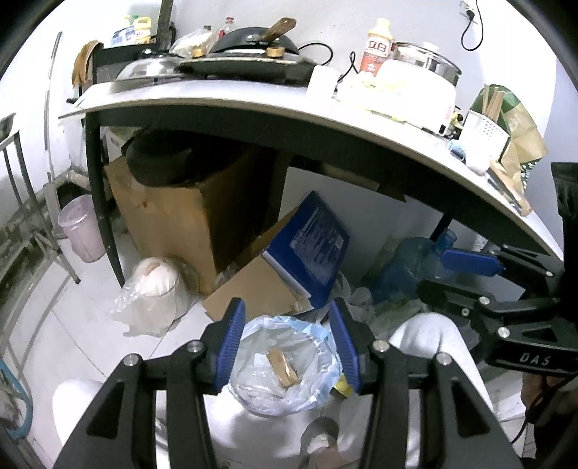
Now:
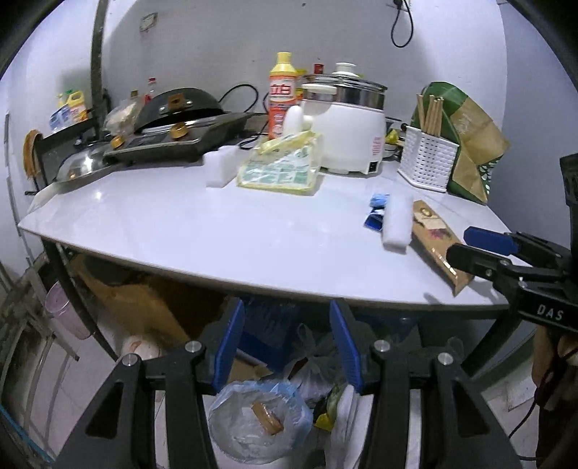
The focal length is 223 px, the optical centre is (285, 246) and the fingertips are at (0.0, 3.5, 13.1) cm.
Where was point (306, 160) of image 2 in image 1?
[399, 99]
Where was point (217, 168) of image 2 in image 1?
[326, 81]
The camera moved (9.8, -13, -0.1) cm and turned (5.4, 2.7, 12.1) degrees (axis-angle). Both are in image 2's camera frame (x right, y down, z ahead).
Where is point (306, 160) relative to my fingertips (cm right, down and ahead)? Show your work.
In image 1: (399, 99)
Lens distortion: too large to triangulate
Estimated depth ~ 31.6 cm
Right of the camera ~ 3.1 cm
Down from the camera ~ -13.0 cm
From the fingertips = (right, down, depth) - fingertips = (3.1, -13.0, 31.6) - (0.0, 3.5, 13.1) = (3.1, -16.5, 18.5) cm
Between the fingers? no
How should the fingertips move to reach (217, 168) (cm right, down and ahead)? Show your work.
In image 1: (326, 81)
Lens distortion: too large to triangulate
Estimated depth ~ 31.0 cm
Right of the camera ~ -10.2 cm
Down from the camera ~ -11.8 cm
From the fingertips = (right, down, depth) - fingertips = (-10.2, -11.8, 31.0) - (0.0, 3.5, 13.1) = (-10.2, -15.3, 17.9) cm
Between the fingers? no
